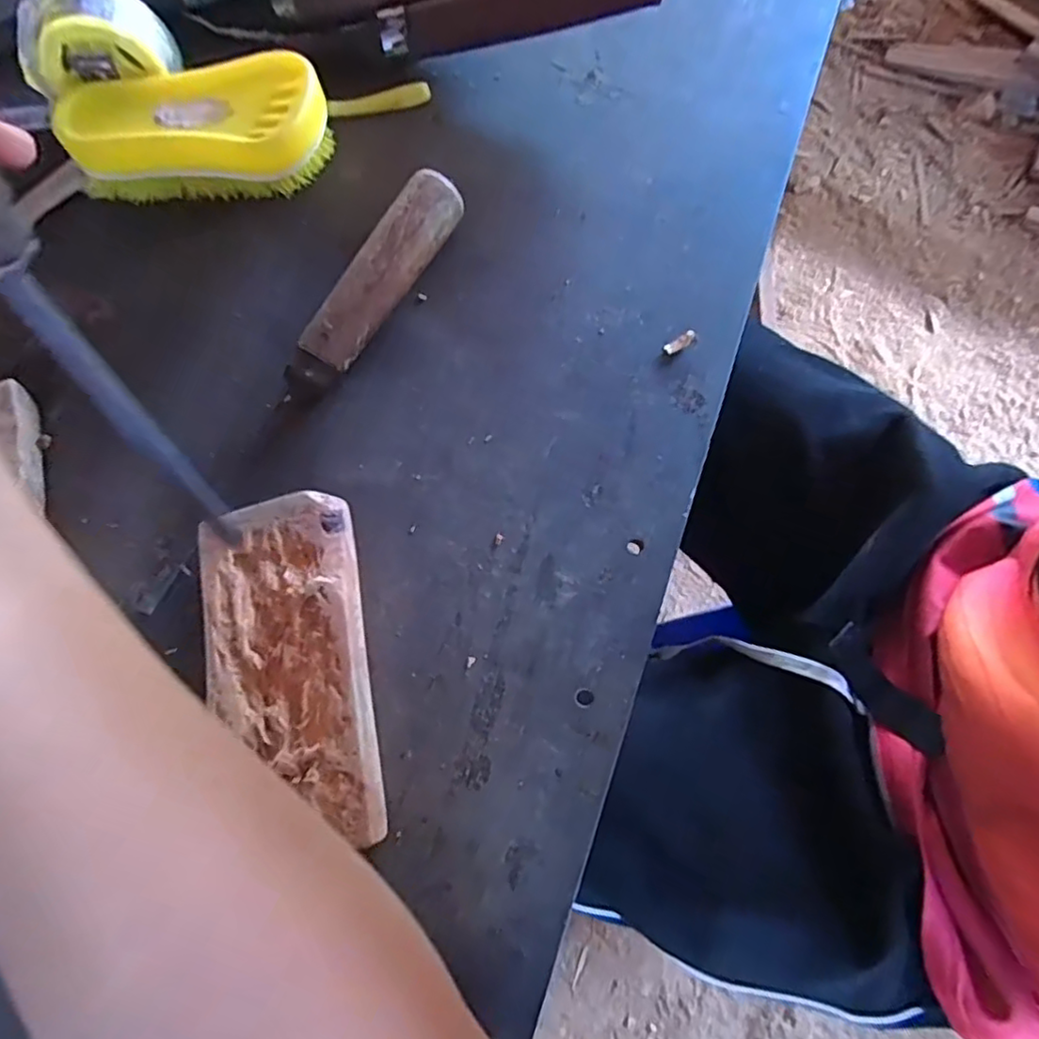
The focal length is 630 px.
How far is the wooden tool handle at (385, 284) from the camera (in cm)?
30.1
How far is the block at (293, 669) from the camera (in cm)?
25.4
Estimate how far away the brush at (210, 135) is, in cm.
32.0
